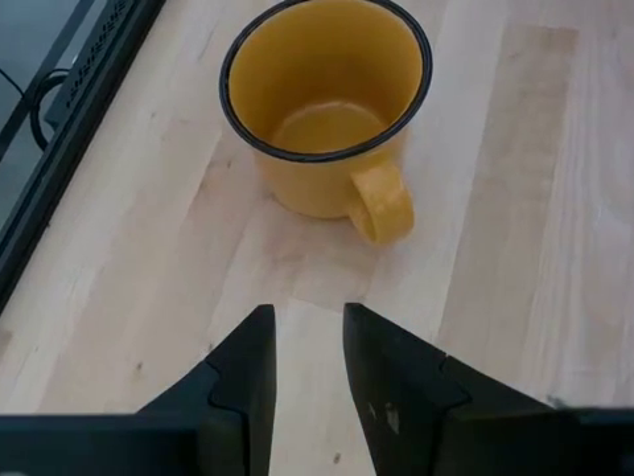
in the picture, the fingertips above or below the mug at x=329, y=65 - Below
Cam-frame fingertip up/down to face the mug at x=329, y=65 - Up
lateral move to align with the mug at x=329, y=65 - Right 3.1 cm
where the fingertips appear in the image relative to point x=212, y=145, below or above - Below
